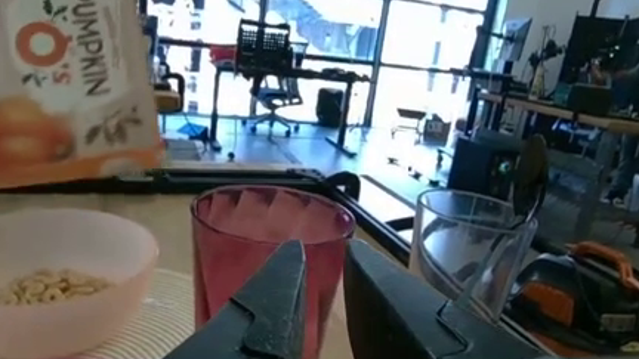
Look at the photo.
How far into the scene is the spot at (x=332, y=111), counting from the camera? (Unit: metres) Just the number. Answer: 5.11
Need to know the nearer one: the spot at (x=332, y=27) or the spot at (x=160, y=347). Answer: spot at (x=160, y=347)
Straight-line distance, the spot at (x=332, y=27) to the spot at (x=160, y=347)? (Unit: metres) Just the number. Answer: 4.97
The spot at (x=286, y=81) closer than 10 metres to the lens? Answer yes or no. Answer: yes
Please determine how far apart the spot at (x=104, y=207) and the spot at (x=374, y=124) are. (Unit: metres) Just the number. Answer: 4.84
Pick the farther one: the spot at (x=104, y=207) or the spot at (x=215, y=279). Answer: spot at (x=104, y=207)
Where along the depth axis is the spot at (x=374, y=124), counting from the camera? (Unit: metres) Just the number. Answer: 5.34
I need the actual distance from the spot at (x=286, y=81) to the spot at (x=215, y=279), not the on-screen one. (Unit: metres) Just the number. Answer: 4.70
